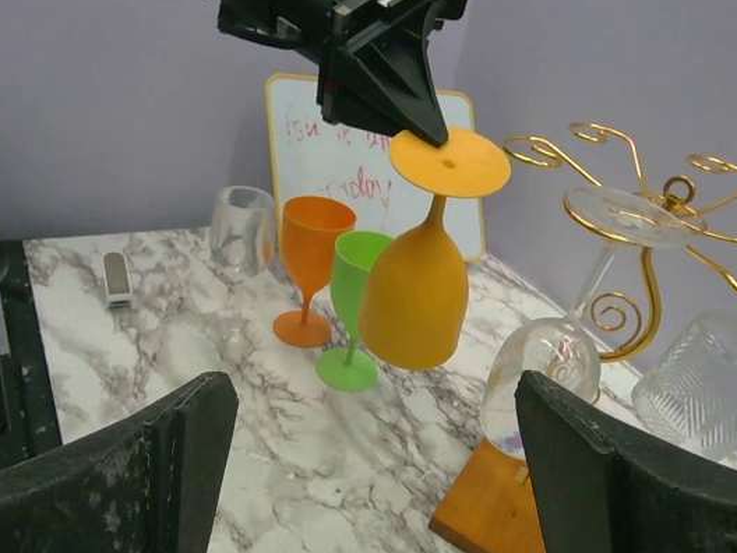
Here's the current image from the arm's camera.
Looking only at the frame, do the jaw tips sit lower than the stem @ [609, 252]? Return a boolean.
true
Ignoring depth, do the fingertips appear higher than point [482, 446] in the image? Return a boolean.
true
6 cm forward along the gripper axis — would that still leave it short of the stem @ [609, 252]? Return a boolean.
true
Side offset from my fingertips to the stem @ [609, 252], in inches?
right 5.0 in
